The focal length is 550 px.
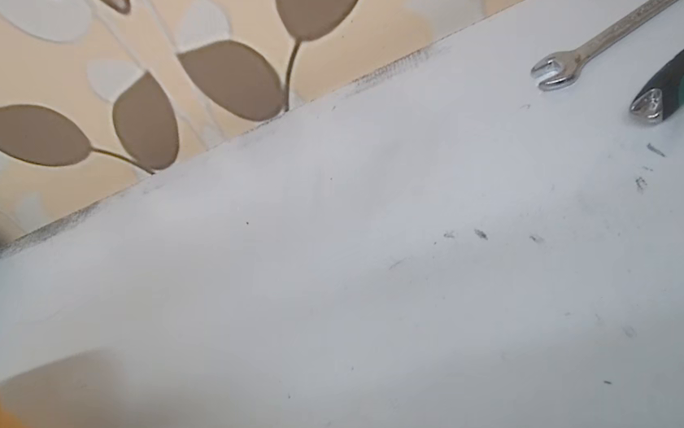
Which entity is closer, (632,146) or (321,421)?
(321,421)

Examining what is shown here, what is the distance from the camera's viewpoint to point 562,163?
340 millimetres

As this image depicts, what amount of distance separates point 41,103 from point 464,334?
0.462 metres

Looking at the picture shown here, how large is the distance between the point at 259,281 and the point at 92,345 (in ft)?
0.528

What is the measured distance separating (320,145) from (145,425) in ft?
0.812

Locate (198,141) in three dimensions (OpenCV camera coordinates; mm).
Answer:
(-148, -68, 560)

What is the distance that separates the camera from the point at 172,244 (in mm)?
467

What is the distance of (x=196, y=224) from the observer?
47.1 centimetres

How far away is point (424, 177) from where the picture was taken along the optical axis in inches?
15.14

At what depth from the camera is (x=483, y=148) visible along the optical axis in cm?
37.6

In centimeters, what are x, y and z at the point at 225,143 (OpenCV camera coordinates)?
(-11.5, -6.3, 54.0)

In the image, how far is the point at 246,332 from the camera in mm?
358

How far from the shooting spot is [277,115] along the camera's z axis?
0.548 meters

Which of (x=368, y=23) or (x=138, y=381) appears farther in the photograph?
(x=368, y=23)

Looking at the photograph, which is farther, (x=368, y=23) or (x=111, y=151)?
(x=111, y=151)

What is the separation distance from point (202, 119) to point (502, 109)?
0.958ft

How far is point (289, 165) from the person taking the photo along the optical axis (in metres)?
0.466

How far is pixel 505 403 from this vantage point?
0.256 meters

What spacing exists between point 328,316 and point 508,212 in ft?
0.397

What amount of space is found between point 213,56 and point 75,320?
0.838 feet

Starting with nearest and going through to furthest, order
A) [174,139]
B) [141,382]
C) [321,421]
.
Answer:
[321,421], [141,382], [174,139]

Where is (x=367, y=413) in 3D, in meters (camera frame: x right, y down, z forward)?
(0.013, 0.099, 0.280)

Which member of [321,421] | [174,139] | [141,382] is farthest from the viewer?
[174,139]
